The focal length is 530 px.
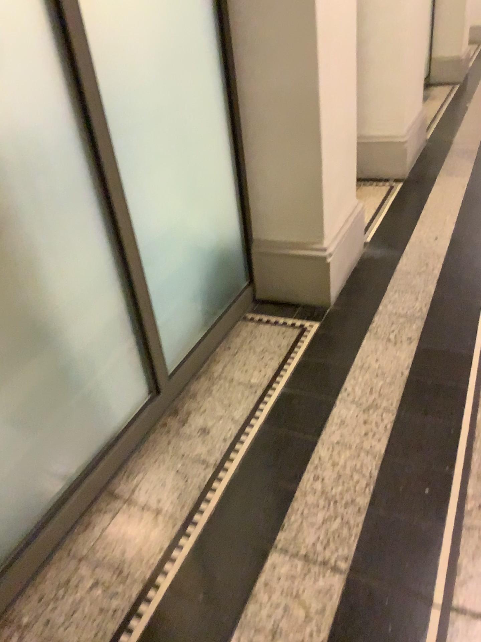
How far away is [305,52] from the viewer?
1892 millimetres

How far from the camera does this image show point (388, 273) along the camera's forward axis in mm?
2633

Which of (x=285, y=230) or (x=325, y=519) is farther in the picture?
(x=285, y=230)

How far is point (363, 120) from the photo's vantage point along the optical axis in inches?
142

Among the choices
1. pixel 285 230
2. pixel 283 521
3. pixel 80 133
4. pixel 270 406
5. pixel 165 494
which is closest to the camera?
pixel 80 133

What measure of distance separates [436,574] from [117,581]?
80cm

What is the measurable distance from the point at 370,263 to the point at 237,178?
0.90 metres

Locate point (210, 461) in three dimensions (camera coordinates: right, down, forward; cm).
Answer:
(-9, 47, 169)

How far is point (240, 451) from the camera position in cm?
172

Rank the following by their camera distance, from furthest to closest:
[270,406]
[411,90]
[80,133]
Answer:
[411,90], [270,406], [80,133]

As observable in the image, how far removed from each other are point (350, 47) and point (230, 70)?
0.53 metres

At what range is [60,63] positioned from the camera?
1272 mm

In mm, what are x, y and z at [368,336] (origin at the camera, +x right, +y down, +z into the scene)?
(534, 91, 2184)

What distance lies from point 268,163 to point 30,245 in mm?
1176

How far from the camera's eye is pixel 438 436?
166cm

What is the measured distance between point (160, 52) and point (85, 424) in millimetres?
1156

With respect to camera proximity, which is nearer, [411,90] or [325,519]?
[325,519]

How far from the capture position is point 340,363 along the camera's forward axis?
2.05 m

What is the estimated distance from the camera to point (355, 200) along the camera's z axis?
3.10 metres

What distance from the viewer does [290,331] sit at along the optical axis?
7.48 ft

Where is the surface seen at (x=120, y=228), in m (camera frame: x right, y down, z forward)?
(-0.35, -0.25, 1.55)

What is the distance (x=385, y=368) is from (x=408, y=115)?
244cm

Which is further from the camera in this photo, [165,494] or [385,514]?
[165,494]
